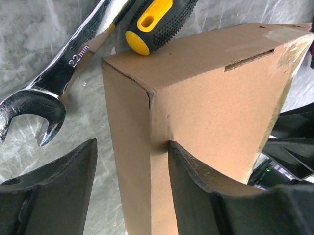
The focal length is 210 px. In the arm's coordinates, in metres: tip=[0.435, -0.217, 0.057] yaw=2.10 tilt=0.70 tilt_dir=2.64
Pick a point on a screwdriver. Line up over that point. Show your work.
Screwdriver: pixel (156, 22)
Where the gripper would land: (132, 143)
Error right in the image ≈ 0.026 m
Error up in the image ≈ 0.076 m
Image right, in the arm's axes = (cos(yaw), sin(yaw)) = (cos(2.10), sin(2.10)) = (-0.505, 0.863)
Image up, in the arm's axes = (-sin(yaw), cos(yaw)) = (-0.863, -0.505)
Move = error right * image right + error up * image up = 0.026 * (-0.505, 0.863) + 0.076 * (-0.863, -0.505) = (-0.079, -0.016) m
Target = tip + move = (0.435, -0.217) + (-0.079, -0.016) = (0.356, -0.233) m
Distance to move = sqrt((-0.079)^2 + (-0.016)^2) = 0.081 m
Lined up already (within 0.02 m)? 0.081 >= 0.02, so no
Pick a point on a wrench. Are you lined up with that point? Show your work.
Wrench: pixel (38, 93)
Where the gripper would land: (132, 143)
Error right in the image ≈ -0.046 m
Error up in the image ≈ 0.036 m
Image right, in the arm's axes = (cos(yaw), sin(yaw)) = (cos(2.10), sin(2.10)) = (-0.505, 0.863)
Image up, in the arm's axes = (-sin(yaw), cos(yaw)) = (-0.863, -0.505)
Move = error right * image right + error up * image up = -0.046 * (-0.505, 0.863) + 0.036 * (-0.863, -0.505) = (-0.008, -0.058) m
Target = tip + move = (0.435, -0.217) + (-0.008, -0.058) = (0.427, -0.275) m
Distance to move = sqrt((-0.008)^2 + (-0.058)^2) = 0.059 m
Lined up (within 0.02 m)? 0.059 >= 0.02, so no
